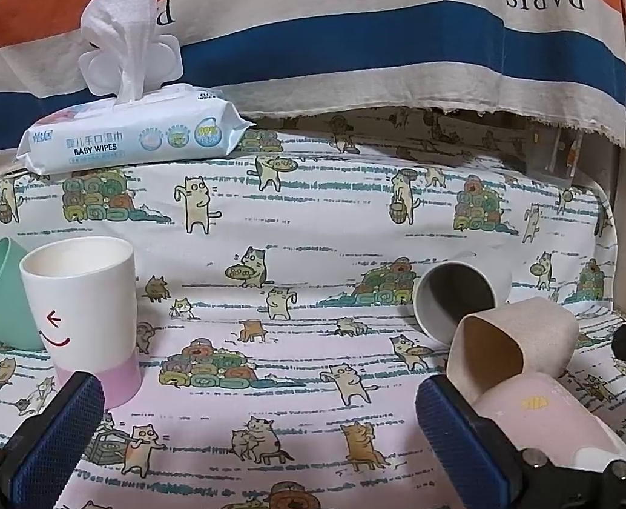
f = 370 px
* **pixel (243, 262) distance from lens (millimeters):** 340
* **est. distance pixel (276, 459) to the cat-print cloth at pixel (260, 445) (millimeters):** 15
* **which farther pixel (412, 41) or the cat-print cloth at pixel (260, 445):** pixel (412, 41)
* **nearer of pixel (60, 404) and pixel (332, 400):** pixel (60, 404)
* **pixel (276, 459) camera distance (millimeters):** 199
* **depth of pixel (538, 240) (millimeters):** 434
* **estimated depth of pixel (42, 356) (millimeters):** 255
